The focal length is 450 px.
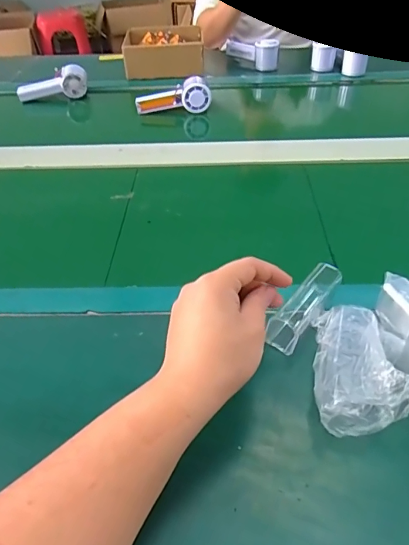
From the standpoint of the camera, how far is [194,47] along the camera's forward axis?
1022 millimetres

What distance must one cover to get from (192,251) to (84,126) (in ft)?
1.938

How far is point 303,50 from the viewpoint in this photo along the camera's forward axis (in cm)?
119.4

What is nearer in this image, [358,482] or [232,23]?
[358,482]

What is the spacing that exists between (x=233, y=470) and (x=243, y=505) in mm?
27

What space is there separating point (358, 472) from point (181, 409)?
0.522ft

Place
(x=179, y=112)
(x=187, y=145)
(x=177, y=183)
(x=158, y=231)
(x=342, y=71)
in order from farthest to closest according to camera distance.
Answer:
(x=342, y=71), (x=179, y=112), (x=187, y=145), (x=177, y=183), (x=158, y=231)

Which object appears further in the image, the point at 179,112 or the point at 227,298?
the point at 179,112

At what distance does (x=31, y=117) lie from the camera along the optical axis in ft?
3.377

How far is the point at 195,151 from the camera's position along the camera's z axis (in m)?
0.820

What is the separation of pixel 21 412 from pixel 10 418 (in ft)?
0.044

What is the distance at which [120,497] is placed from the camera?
280mm

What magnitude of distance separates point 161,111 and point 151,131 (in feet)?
0.146

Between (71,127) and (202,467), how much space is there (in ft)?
2.970

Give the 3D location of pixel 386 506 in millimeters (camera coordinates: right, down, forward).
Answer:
(137, 175, 332)

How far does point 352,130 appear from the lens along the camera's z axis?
1.414m

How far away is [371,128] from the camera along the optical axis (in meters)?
1.398

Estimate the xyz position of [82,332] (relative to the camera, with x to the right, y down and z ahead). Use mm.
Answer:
(-158, 78, 576)

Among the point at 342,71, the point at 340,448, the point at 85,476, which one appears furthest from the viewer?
the point at 342,71

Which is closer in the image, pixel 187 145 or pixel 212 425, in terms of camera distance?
pixel 212 425

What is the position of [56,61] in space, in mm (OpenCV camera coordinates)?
(-383, -546, 1158)

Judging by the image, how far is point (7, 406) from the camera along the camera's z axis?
540mm

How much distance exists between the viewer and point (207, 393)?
12.22 inches
